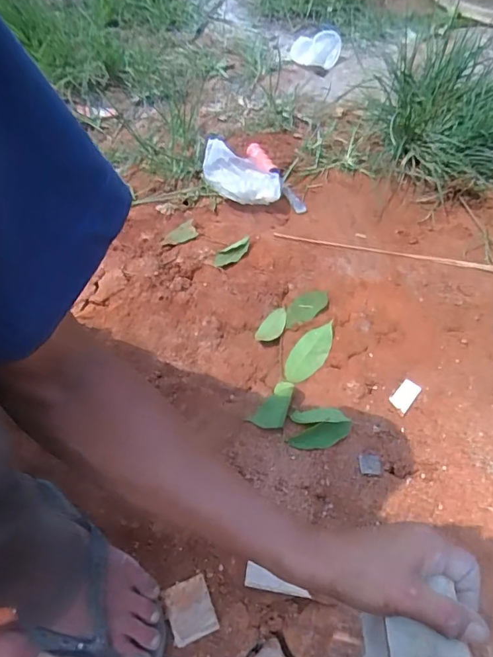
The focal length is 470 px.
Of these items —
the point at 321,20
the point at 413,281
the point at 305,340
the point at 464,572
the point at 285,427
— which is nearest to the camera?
the point at 464,572

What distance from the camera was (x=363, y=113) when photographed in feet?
3.41

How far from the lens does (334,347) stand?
687 mm

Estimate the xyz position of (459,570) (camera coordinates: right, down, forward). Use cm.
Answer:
(16.0, 18.2, 33.2)

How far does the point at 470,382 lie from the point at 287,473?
300 millimetres

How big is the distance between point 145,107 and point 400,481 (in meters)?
1.03

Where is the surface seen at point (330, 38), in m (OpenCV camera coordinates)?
(0.208, -0.698, 1.196)

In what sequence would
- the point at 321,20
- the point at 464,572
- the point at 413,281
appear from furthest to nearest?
1. the point at 321,20
2. the point at 413,281
3. the point at 464,572

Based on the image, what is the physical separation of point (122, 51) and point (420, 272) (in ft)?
3.15

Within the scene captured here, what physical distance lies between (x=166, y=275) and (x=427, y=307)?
0.42 meters

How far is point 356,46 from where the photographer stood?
1278mm

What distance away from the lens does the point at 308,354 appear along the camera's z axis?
680mm

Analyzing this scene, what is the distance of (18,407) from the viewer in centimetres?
32.9

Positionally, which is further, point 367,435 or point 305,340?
point 305,340

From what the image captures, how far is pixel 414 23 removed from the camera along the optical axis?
118.6 cm

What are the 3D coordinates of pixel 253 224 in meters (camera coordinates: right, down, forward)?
(0.016, -0.189, 0.894)

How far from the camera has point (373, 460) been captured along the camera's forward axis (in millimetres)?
582

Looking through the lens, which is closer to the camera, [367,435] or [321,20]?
[367,435]

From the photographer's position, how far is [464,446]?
591 mm

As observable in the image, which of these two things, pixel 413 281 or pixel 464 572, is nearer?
pixel 464 572

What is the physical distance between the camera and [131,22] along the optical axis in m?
1.39

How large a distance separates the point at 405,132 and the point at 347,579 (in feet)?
2.85

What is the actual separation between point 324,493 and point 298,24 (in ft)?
4.12
